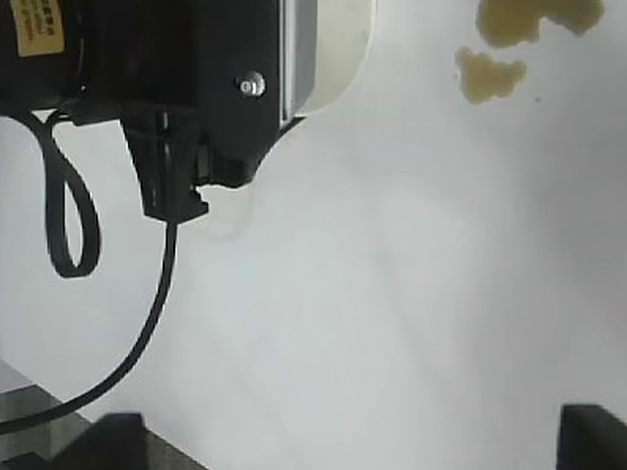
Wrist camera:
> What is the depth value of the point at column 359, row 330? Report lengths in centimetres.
Approximately 39.9 cm.
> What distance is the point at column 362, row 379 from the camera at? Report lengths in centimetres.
It's roughly 40.1 cm from the lens.
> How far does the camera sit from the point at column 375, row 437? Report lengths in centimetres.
Roughly 39.8 cm.
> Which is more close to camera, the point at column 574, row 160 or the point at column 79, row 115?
The point at column 79, row 115, by the look of it.
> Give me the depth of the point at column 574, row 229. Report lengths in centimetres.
About 32.4 cm.
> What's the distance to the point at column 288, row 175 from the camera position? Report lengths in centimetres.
Around 42.3 cm.
